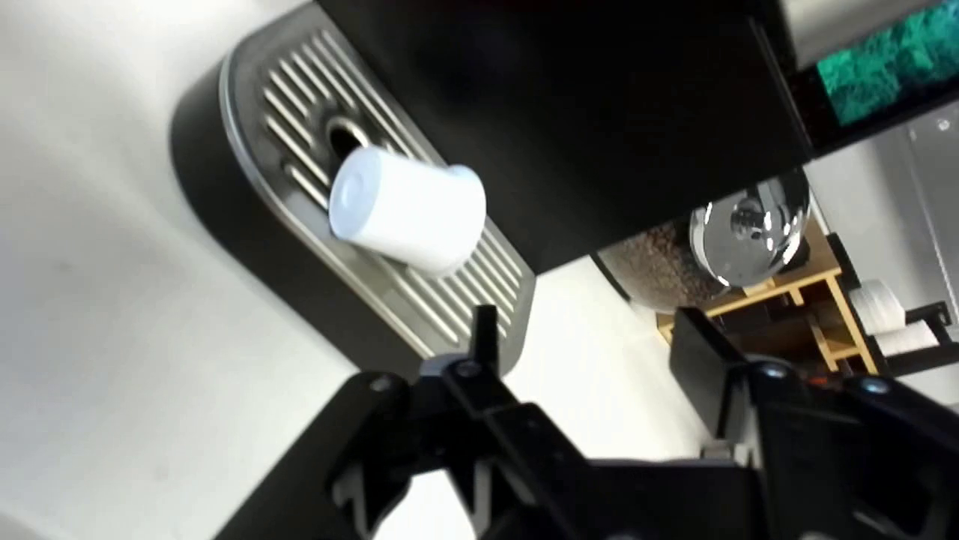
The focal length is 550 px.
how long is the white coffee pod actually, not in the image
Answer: Estimated 64 mm.
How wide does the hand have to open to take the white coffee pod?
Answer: Around 42 mm across.
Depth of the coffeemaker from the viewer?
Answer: Somewhere near 226 mm.
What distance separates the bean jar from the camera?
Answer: 556 mm or so.
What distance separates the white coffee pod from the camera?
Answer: Somewhere near 215 mm.
